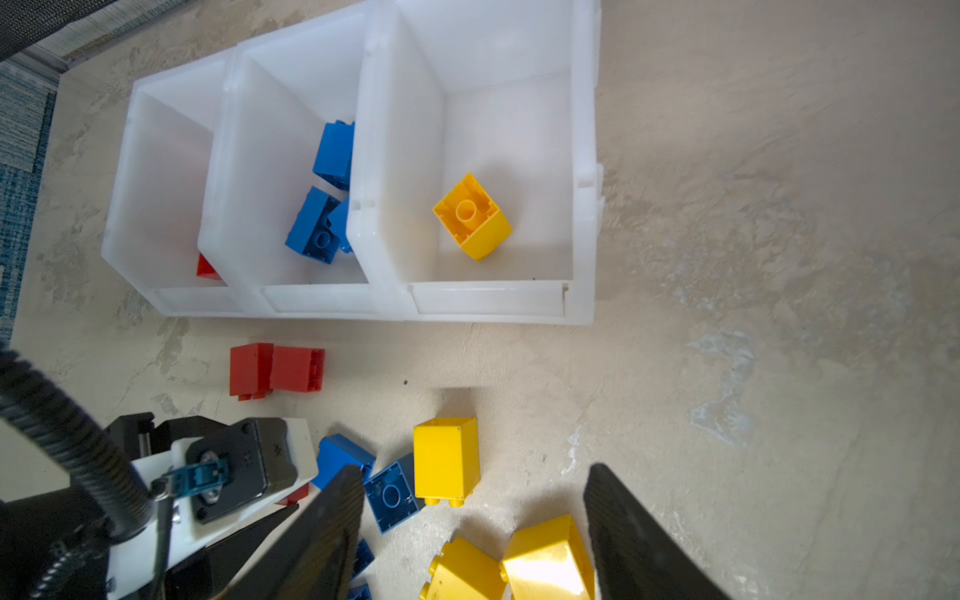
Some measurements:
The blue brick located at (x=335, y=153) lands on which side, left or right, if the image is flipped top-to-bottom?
left
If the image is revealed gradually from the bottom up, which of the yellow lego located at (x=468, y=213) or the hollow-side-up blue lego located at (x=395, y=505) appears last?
the yellow lego
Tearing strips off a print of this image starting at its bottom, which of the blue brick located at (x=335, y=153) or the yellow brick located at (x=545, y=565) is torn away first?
the yellow brick
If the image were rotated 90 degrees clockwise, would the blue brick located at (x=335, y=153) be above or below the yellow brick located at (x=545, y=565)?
above
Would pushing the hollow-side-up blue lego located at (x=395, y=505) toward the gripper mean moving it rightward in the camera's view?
yes
